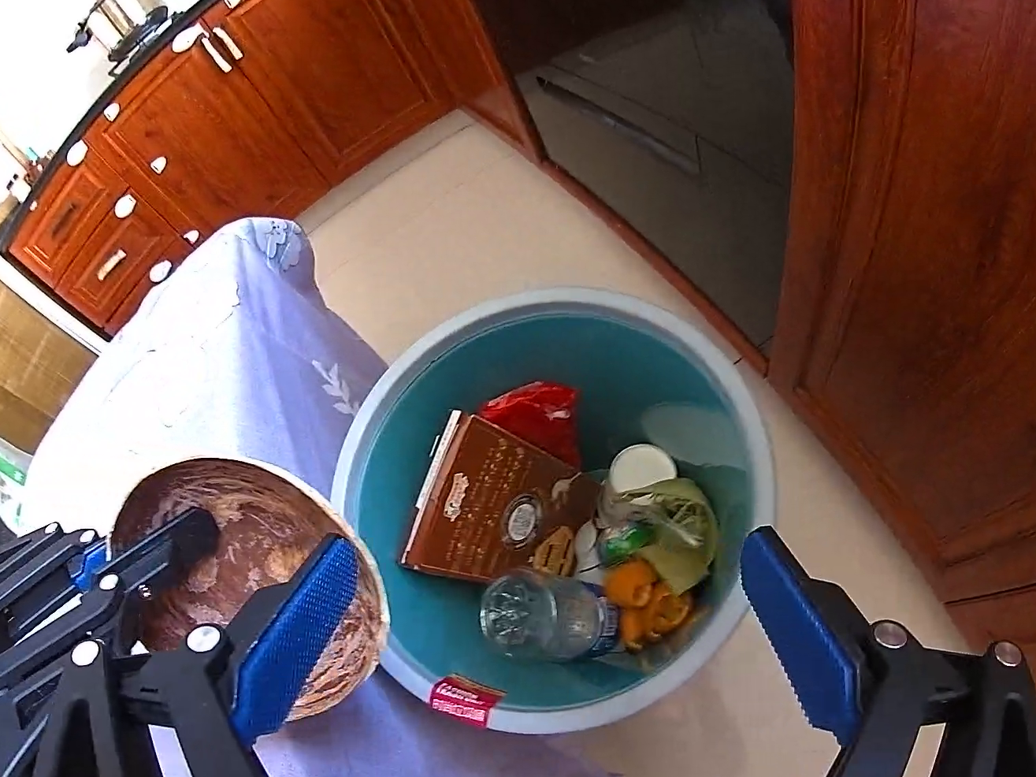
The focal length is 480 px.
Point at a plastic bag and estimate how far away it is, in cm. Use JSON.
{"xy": [536, 411], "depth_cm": 32.6}
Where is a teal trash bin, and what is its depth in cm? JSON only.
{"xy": [650, 380], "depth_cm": 29.9}
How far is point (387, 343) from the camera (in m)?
0.921
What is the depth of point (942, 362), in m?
0.259
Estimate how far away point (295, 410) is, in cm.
32.2
